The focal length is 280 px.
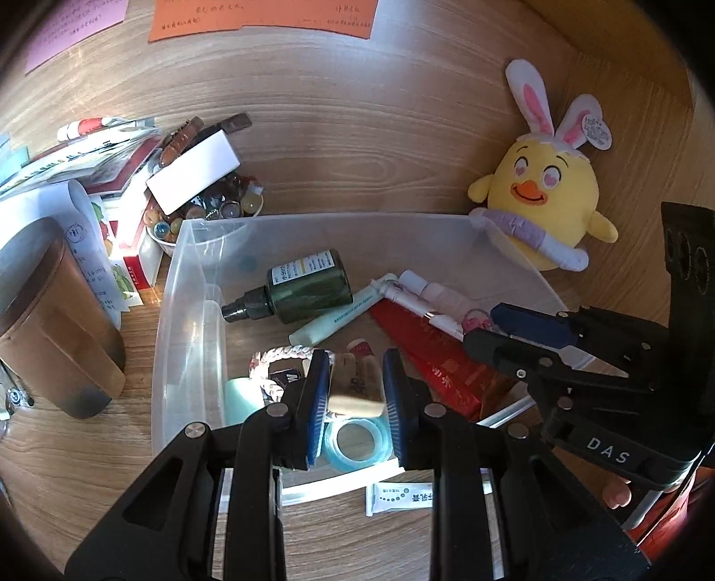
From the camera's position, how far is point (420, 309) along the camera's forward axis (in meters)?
0.200

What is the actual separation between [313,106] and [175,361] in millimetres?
246

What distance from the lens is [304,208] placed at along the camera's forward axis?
302 millimetres

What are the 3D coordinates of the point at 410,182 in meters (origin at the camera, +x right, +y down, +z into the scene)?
(0.067, -0.136, 0.327)

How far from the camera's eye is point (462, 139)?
29.7 cm

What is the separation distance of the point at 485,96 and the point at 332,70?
0.193 meters

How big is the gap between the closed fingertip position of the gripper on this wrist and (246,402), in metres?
0.073

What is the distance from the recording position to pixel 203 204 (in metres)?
0.194

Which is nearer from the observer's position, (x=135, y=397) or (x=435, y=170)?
(x=135, y=397)

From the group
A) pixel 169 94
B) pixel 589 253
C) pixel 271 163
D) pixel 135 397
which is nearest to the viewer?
pixel 135 397

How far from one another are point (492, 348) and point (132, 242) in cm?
25.4

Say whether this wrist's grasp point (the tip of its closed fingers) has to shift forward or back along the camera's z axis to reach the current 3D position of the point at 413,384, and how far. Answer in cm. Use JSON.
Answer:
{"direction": "back", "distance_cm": 3.4}

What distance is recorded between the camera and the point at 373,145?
0.275m

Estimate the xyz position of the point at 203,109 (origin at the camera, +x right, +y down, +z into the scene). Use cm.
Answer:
(-14.3, -16.7, 18.4)

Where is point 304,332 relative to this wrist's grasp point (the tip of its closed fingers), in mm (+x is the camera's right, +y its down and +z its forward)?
(-36, -6, 49)

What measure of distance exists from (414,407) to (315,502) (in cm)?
10.2

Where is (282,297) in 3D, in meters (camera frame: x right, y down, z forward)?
(-0.049, 0.005, 0.173)

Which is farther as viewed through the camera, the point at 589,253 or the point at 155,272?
the point at 589,253

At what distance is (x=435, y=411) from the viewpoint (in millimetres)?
78

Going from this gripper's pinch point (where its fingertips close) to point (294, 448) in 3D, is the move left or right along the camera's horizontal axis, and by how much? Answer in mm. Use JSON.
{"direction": "left", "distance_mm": 19}

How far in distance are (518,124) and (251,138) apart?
349mm

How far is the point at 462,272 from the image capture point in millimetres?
273

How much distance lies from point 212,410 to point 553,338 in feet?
0.682

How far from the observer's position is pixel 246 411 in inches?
5.47

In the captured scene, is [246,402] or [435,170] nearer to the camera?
[246,402]

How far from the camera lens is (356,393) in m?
0.111

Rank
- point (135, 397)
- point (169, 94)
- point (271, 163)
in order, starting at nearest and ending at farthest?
point (135, 397) < point (169, 94) < point (271, 163)
